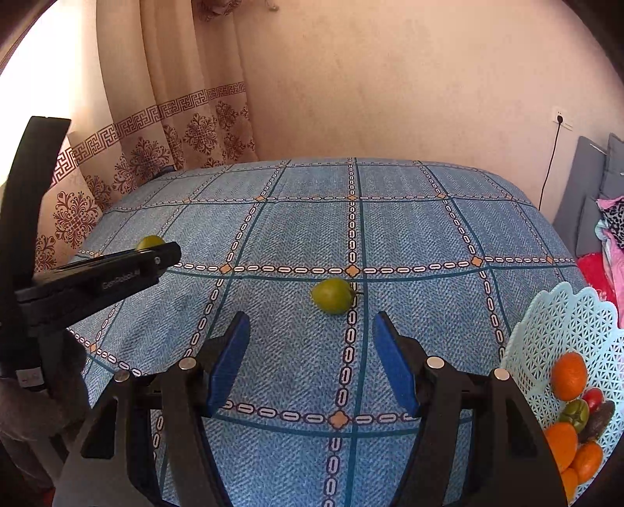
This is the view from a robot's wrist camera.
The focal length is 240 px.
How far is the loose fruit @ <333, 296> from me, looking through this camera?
roughly 177 millimeters

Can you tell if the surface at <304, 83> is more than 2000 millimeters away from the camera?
no

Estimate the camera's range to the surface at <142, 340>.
roughly 177 millimeters

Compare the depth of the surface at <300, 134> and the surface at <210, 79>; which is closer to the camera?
the surface at <210, 79>

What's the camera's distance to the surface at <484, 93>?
roughly 627 millimeters

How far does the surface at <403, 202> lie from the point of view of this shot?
roughly 293 millimeters

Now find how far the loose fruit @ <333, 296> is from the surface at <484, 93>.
roughly 1113 millimeters

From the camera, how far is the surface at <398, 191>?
roughly 315 millimeters

